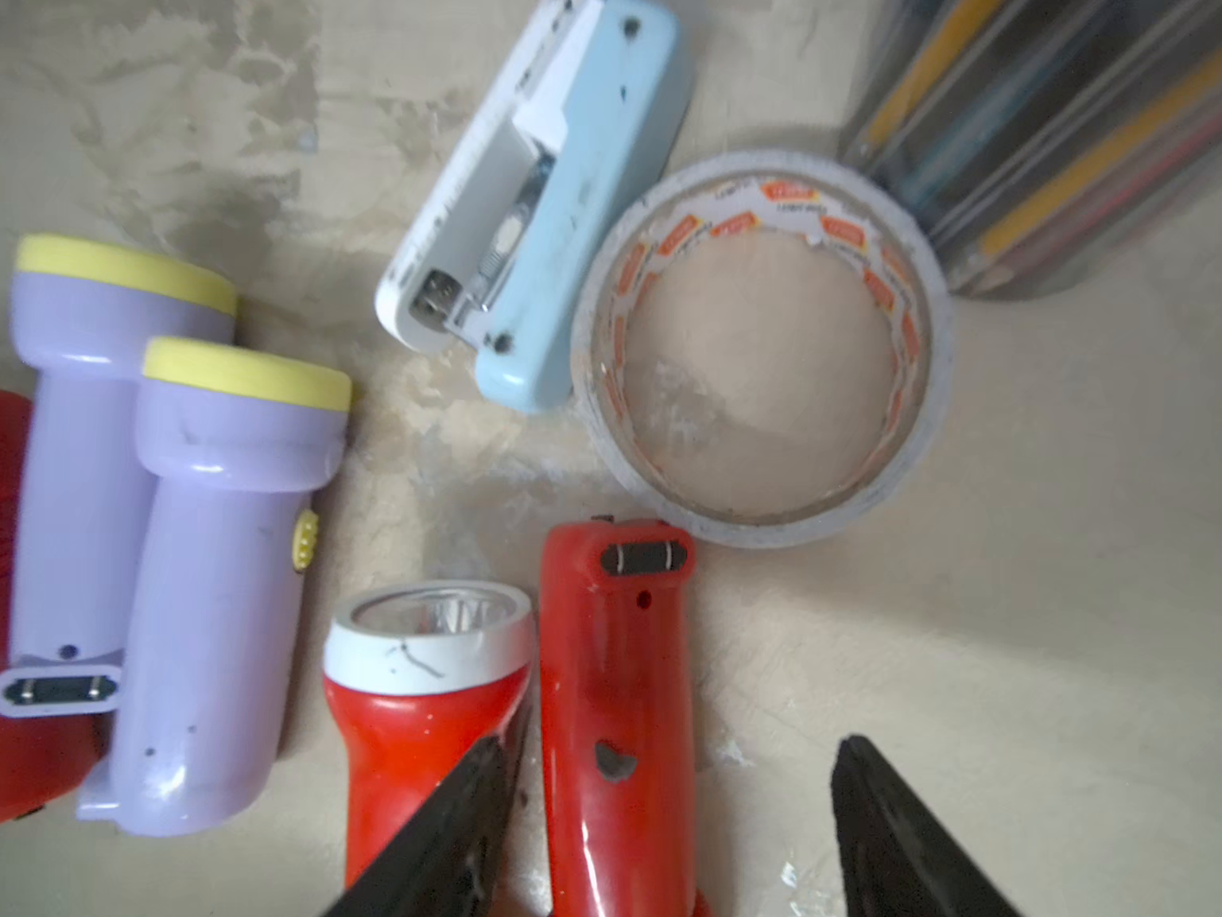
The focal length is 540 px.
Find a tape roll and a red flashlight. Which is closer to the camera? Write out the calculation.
Tape roll: at (741, 192), depth ≈ 13.7 cm
Red flashlight: at (619, 762), depth ≈ 11.7 cm
Compare the depths: 11.7 < 13.7
Answer: red flashlight
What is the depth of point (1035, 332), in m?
0.142
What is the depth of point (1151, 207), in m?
0.110
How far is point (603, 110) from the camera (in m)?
0.134
